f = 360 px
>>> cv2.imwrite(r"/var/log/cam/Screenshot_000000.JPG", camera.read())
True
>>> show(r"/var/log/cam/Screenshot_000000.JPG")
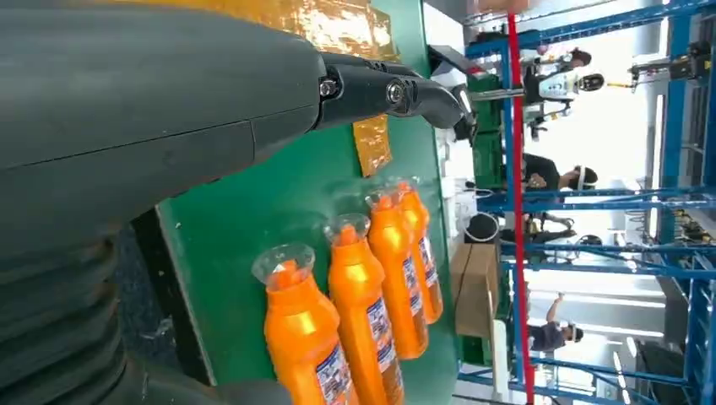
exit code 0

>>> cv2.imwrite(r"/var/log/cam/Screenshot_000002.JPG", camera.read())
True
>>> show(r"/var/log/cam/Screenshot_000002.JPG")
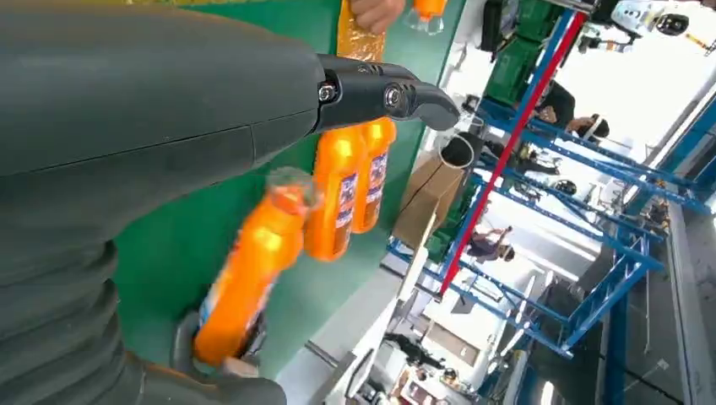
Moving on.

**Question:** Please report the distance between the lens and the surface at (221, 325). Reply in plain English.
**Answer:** Somewhere near 43.5 centimeters.

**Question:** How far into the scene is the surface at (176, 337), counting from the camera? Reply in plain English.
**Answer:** Looks like 44.8 centimeters.

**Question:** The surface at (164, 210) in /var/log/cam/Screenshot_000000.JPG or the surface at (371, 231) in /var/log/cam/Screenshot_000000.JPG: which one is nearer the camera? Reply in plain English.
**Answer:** I'd say the surface at (164, 210) in /var/log/cam/Screenshot_000000.JPG.

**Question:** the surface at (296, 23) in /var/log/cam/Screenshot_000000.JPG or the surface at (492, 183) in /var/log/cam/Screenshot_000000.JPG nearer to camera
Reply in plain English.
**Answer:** The surface at (296, 23) in /var/log/cam/Screenshot_000000.JPG sits closer.

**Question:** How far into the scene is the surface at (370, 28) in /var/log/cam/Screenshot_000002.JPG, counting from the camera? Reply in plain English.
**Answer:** Approximately 48.0 centimeters.

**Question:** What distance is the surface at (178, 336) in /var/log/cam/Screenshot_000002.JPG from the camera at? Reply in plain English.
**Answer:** The camera is 44.5 centimeters from the surface at (178, 336) in /var/log/cam/Screenshot_000002.JPG.

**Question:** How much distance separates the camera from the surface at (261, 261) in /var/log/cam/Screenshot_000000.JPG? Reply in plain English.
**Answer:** 35.4 centimeters or so.

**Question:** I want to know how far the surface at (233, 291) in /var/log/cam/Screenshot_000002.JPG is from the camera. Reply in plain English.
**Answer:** 42.8 centimeters, roughly.

